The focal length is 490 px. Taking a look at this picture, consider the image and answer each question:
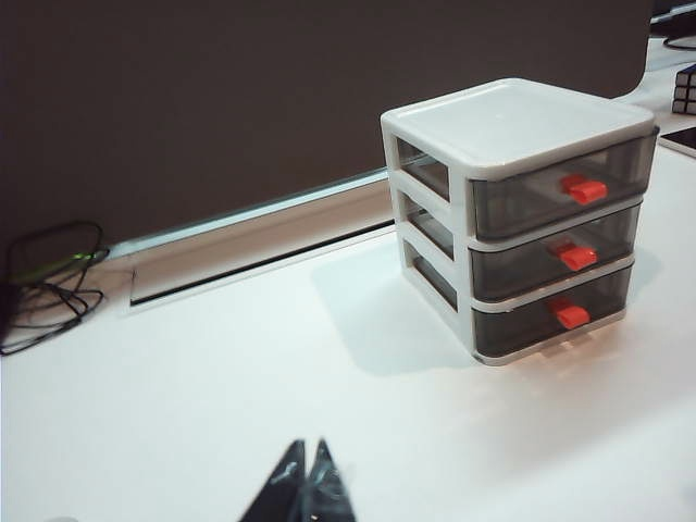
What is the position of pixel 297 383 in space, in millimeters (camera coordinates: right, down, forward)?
(-46, 93, 380)

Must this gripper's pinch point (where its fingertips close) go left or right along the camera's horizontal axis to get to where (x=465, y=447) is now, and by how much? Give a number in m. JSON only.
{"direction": "right", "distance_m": 0.077}

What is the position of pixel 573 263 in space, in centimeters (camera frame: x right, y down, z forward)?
(14.0, 0.1, 32.1)

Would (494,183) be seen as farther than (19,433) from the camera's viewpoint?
No

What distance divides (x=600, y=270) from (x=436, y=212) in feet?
0.396

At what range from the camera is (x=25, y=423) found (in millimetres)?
392

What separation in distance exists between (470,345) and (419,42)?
0.409 meters

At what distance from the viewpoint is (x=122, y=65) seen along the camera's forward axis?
1.704 ft

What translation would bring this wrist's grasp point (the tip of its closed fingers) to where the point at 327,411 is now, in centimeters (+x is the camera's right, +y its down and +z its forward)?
(-1.2, 6.8, 25.6)

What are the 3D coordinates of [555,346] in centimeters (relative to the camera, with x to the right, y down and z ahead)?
(14.7, 6.3, 36.9)

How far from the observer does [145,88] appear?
1.761 ft

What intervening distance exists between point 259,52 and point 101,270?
0.320m

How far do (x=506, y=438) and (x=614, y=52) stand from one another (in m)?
0.633

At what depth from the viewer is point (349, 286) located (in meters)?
0.482

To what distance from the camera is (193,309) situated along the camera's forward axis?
0.494 metres

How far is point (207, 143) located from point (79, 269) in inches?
8.63

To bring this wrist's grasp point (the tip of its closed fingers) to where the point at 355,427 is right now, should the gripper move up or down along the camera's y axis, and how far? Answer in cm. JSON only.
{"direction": "down", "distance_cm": 7.4}

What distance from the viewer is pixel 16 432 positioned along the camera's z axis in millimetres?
384

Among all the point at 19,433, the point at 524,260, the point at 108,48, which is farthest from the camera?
the point at 108,48

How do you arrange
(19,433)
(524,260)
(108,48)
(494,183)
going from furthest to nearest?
(108,48)
(19,433)
(524,260)
(494,183)

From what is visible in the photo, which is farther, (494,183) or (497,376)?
(497,376)

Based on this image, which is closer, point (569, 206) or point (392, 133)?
point (569, 206)

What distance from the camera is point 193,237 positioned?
0.642m

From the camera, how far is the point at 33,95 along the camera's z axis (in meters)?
0.507

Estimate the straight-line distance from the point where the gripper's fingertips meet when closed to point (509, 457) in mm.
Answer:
239

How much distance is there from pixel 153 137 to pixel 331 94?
0.699ft

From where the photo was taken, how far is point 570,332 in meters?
0.369
